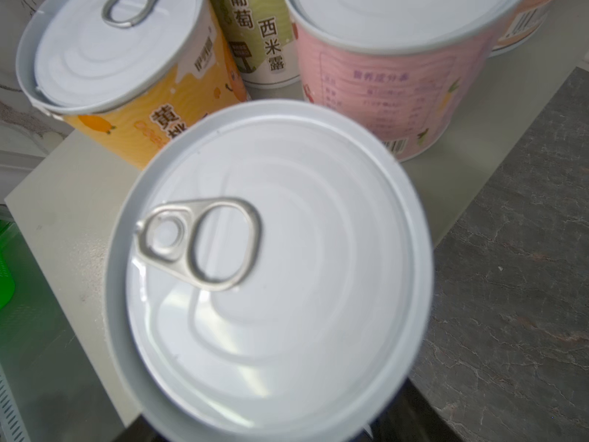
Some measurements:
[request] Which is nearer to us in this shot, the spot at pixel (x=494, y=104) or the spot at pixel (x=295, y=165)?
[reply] spot at pixel (x=295, y=165)
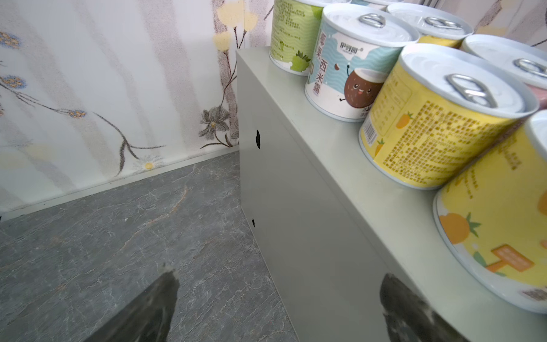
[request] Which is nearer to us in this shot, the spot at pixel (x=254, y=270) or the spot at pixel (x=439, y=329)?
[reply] spot at pixel (x=439, y=329)
